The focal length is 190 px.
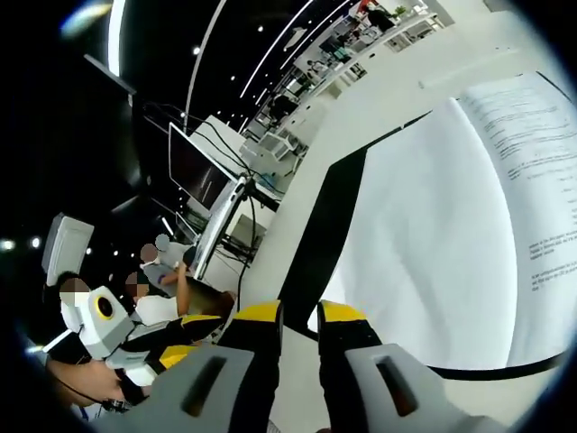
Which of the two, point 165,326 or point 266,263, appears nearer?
point 165,326

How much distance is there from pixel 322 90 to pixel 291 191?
228.1 centimetres

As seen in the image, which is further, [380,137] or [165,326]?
[380,137]

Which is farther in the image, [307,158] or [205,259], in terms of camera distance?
[307,158]

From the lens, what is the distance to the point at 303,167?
0.58 meters

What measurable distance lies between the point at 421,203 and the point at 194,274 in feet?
1.39

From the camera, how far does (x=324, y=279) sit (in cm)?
22.2

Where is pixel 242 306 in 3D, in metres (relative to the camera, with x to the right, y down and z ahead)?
(-0.119, 0.188, 0.376)

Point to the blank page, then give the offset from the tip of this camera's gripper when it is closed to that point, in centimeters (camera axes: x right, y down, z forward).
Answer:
[424,234], offset (10.5, -5.0, 1.0)

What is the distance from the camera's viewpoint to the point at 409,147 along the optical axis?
20.6 centimetres

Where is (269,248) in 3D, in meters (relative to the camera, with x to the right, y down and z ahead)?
(-0.063, 0.064, 0.433)

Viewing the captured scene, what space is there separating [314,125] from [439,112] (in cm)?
254.4

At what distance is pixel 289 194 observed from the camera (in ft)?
1.75

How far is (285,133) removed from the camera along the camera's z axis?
9.903 ft

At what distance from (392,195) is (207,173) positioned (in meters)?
0.45

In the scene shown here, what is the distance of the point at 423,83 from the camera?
0.825ft

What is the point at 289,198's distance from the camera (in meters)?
0.52

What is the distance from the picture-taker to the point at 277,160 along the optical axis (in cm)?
329.4
